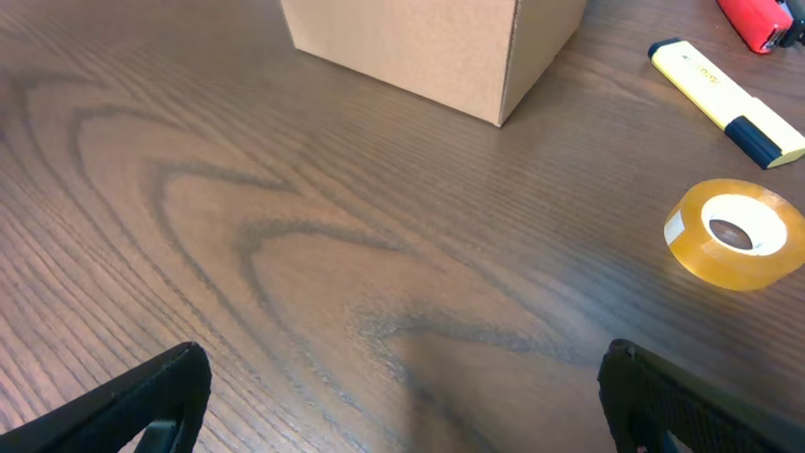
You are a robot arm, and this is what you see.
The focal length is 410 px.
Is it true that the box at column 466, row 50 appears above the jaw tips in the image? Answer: Yes.
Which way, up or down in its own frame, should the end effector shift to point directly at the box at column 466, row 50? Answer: Up.
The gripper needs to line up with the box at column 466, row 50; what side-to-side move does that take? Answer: 3.9 centimeters right.
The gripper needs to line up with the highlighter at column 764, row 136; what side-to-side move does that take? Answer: 20.7 centimeters right.
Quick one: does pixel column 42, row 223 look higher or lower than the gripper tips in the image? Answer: Higher.
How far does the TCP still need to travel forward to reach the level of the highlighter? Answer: Around 16.0 centimeters.
